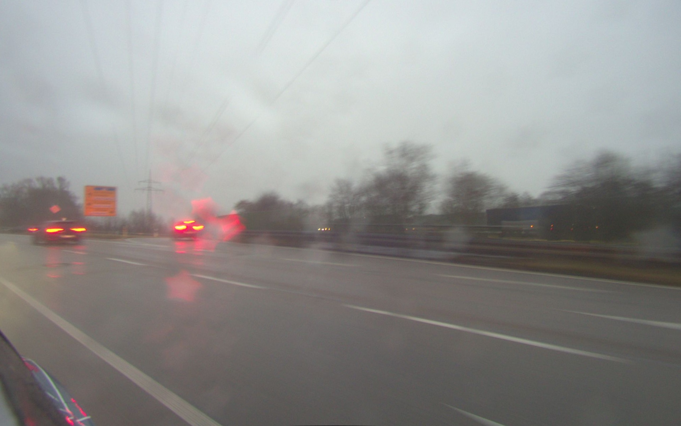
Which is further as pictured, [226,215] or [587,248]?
[226,215]

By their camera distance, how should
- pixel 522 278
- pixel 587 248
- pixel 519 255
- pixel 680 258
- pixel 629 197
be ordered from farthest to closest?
1. pixel 629 197
2. pixel 519 255
3. pixel 522 278
4. pixel 587 248
5. pixel 680 258

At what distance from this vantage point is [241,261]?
1221cm

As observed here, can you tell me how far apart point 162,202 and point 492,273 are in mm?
34356

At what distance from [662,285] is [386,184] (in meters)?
28.0

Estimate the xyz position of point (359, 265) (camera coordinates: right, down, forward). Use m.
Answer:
(0.76, 1.58, 10.82)

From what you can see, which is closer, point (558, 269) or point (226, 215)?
point (558, 269)

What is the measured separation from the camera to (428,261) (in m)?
11.3

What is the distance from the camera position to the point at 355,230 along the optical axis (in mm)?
17133

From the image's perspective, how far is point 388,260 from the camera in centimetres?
1184

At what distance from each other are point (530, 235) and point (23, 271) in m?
15.2

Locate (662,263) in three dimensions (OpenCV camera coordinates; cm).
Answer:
(724, 112, 784)

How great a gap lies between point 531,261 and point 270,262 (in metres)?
7.75

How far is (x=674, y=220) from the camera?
20.8 metres

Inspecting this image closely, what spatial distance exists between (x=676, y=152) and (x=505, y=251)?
3386cm

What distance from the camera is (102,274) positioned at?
372 inches

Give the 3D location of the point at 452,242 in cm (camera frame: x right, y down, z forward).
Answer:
(389, 99, 1179)

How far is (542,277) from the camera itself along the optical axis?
8.97m

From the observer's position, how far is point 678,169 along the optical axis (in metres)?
30.7

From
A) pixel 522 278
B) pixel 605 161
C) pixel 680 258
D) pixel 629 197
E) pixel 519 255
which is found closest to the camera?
pixel 680 258

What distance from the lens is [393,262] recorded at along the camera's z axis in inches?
442

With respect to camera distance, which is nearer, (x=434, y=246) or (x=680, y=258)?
(x=680, y=258)

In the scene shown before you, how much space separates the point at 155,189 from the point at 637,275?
3709cm
